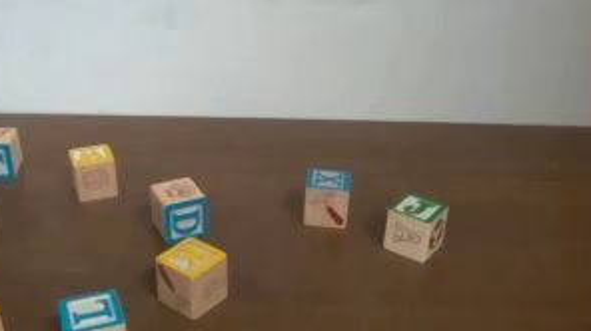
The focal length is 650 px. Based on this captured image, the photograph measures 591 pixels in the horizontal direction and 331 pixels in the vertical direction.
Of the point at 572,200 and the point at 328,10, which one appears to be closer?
the point at 572,200

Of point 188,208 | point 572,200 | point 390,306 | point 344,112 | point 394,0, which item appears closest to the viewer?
point 390,306

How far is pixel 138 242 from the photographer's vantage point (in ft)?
1.421

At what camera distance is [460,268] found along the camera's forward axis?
0.426 m

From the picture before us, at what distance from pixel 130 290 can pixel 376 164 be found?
250mm

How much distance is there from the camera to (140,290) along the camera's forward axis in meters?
0.388

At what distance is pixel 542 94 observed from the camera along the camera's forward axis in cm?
63.4

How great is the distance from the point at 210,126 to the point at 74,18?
157 mm

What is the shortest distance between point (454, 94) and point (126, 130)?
0.310 metres

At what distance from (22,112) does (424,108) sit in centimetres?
39.1

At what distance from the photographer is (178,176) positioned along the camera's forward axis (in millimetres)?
521

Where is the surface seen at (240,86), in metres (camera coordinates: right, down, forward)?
(-0.053, -0.074, 0.619)

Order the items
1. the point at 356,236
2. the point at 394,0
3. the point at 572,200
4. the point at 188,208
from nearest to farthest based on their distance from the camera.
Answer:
the point at 188,208 → the point at 356,236 → the point at 572,200 → the point at 394,0

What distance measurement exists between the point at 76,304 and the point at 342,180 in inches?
8.09

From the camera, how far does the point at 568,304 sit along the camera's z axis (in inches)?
15.66

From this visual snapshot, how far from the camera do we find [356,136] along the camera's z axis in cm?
60.5

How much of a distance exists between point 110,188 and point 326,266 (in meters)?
0.179

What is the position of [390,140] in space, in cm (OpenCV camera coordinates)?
(8.5, -2.2, 59.9)

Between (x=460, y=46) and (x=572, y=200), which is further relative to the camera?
(x=460, y=46)

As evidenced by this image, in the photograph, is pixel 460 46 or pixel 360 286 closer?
pixel 360 286

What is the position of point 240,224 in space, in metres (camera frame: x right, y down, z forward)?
(-0.040, 0.042, 0.460)

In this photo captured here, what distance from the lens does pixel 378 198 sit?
0.502 m

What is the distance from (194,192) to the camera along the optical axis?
0.431m
